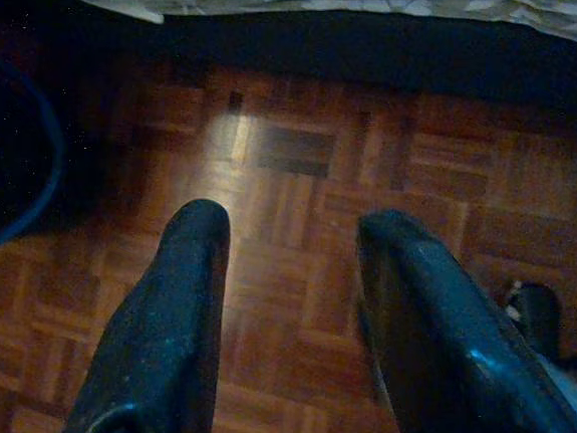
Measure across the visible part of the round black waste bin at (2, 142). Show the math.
Real size ≈ 24.3 cm
Endpoints: (2, 62), (2, 242)
Size in pixels = 242 - 62 = 180 px
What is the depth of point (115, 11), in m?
0.54
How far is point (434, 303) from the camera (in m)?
0.06
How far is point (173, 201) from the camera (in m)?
0.72
